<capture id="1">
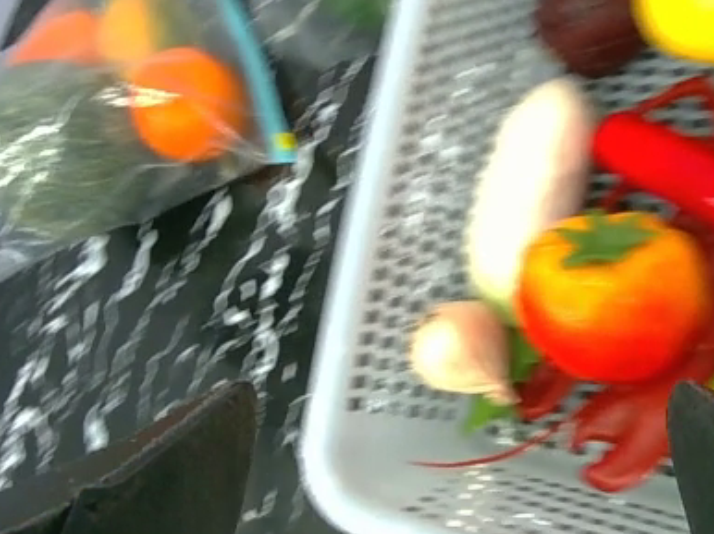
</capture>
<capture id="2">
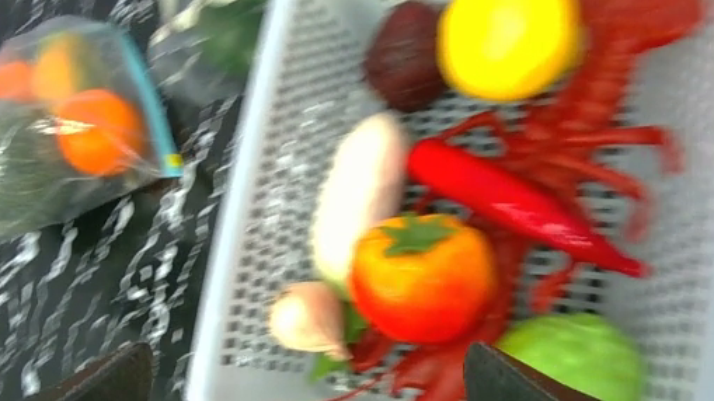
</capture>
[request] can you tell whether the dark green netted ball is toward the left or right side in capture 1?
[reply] Left.
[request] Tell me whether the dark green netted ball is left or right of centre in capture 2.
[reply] Left.
